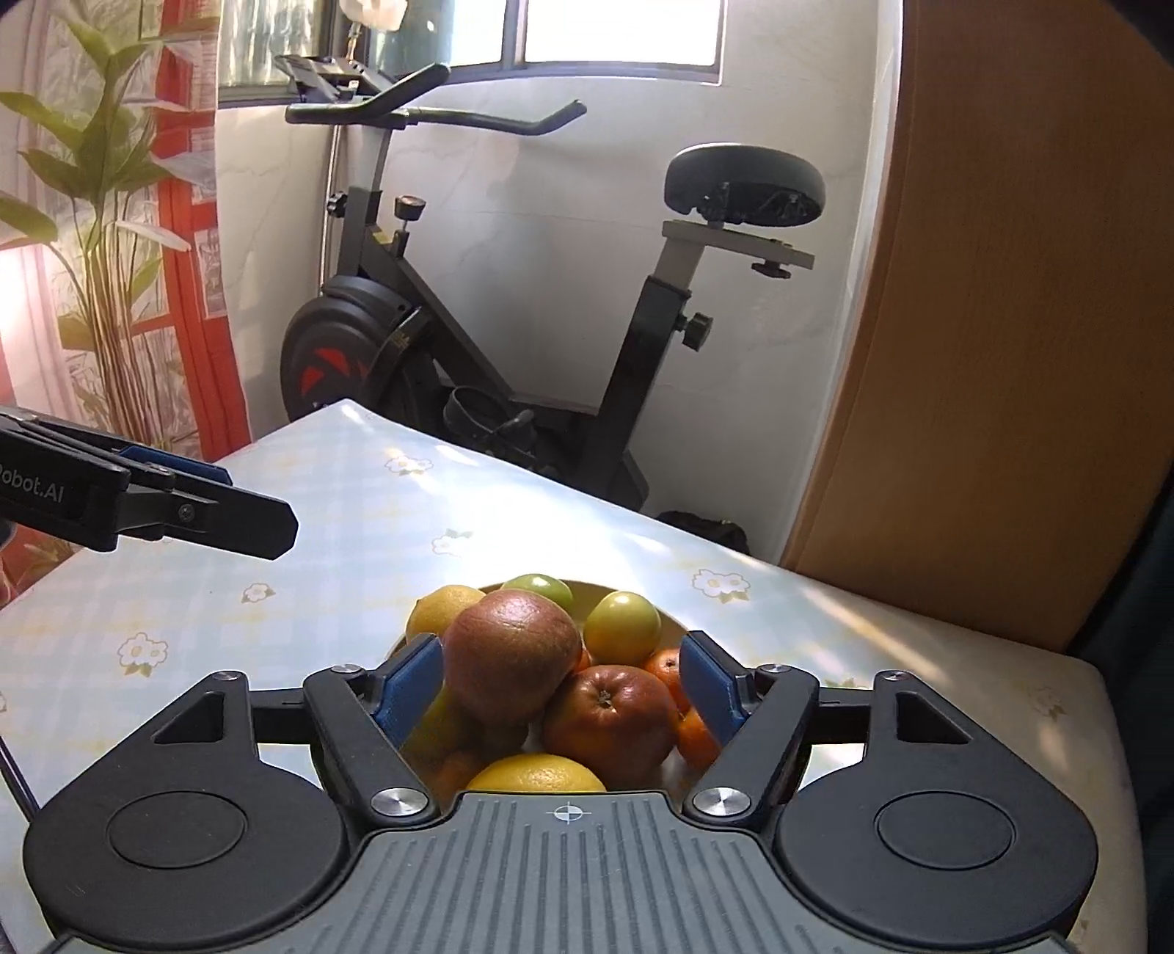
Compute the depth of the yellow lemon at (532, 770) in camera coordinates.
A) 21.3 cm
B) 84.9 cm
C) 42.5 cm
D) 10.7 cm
A
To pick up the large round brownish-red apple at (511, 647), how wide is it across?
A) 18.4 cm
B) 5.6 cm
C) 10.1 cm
B
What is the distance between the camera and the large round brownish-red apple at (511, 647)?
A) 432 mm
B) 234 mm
B
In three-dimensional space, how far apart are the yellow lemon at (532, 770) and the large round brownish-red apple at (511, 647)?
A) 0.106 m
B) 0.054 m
B
